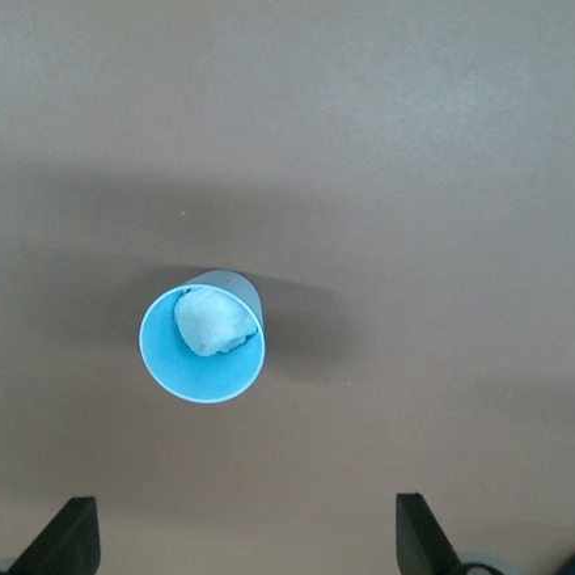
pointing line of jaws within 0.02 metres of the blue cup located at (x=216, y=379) No
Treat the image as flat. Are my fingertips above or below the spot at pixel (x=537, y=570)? Above
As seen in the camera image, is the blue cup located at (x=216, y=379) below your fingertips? No
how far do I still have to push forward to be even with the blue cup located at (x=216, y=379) 7.1 inches
